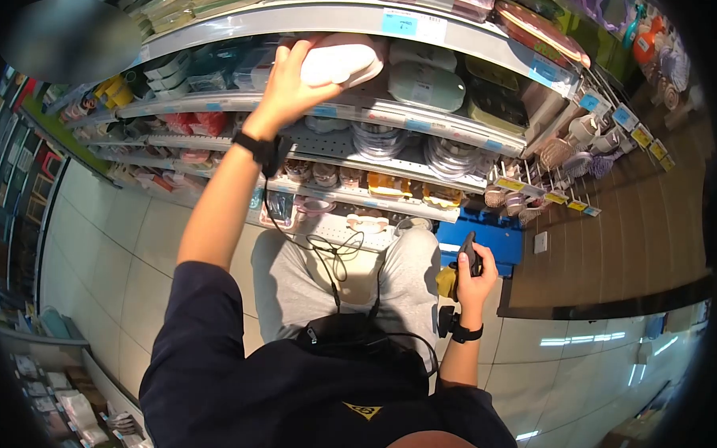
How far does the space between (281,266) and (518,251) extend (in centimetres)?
113.0

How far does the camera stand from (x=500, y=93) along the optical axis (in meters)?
0.392

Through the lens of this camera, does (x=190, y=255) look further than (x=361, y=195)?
No

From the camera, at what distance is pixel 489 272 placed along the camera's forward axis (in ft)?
1.271

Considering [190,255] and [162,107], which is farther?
[162,107]

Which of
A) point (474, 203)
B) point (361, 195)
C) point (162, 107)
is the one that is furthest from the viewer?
point (474, 203)

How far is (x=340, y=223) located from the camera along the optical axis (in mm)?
1109

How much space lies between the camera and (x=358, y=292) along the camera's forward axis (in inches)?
46.27

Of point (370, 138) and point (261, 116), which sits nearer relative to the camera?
point (261, 116)

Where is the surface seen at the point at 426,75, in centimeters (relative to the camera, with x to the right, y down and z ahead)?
(12.2, -25.9, 36.2)

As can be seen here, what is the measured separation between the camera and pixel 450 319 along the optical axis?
454 millimetres

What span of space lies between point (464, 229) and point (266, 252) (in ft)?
2.924

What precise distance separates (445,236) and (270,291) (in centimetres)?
82.1

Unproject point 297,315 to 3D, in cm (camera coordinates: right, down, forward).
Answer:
(-14.2, 21.6, 53.3)

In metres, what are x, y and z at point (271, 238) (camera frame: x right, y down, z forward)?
(-0.236, 0.042, 0.637)

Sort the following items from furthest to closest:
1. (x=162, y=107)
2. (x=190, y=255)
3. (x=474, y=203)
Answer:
(x=474, y=203) → (x=162, y=107) → (x=190, y=255)

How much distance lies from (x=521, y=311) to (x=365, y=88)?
118.7 centimetres

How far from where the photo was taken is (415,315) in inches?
19.62

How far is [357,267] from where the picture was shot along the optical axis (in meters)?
1.691

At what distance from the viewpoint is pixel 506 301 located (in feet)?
3.524

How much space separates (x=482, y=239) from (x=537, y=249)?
29.1cm

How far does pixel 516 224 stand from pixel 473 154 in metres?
0.785

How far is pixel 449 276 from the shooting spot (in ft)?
1.433
